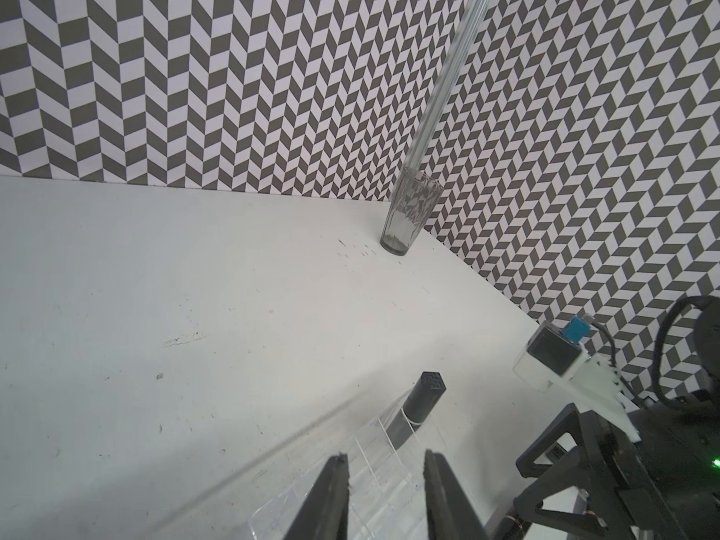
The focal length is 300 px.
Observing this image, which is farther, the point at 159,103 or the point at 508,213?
the point at 508,213

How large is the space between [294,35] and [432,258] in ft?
1.493

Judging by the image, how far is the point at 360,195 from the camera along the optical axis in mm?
784

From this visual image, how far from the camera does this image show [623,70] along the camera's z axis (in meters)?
0.522

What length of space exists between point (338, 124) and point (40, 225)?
0.477 meters

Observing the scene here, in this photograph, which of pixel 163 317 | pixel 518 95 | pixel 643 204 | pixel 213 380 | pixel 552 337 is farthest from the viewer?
pixel 518 95

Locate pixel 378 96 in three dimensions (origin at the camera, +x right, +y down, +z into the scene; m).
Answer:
(0.042, -0.339, 0.654)

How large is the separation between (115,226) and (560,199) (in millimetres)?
747

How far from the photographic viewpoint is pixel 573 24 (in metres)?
0.564

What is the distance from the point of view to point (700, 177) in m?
0.468

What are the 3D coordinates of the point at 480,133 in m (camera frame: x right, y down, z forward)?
(0.283, -0.293, 0.706)

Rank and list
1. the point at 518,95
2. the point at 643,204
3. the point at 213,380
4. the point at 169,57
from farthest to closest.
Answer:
the point at 518,95 > the point at 643,204 > the point at 169,57 > the point at 213,380

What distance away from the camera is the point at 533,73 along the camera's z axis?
0.621 meters

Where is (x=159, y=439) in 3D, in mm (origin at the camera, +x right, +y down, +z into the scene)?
(-147, 117, 221)

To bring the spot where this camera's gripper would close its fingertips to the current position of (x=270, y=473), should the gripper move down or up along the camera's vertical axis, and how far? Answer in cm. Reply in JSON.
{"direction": "down", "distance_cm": 9.2}

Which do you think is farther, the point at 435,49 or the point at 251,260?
the point at 435,49

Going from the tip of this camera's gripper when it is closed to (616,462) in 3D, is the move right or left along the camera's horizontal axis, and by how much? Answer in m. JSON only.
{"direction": "right", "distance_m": 0.170}

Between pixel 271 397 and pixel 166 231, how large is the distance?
10.59 inches

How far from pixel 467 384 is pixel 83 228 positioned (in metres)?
0.497

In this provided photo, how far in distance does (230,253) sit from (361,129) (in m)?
0.409

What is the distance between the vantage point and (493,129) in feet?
2.250

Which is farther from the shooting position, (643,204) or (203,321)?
(643,204)

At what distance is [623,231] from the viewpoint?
54.1 centimetres

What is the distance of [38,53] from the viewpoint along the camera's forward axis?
1.177 feet

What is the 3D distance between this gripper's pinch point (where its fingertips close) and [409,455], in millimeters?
221

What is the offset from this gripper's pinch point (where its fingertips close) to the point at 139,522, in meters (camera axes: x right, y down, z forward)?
(-0.140, 0.089, 0.090)

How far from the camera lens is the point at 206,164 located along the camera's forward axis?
1.716 ft
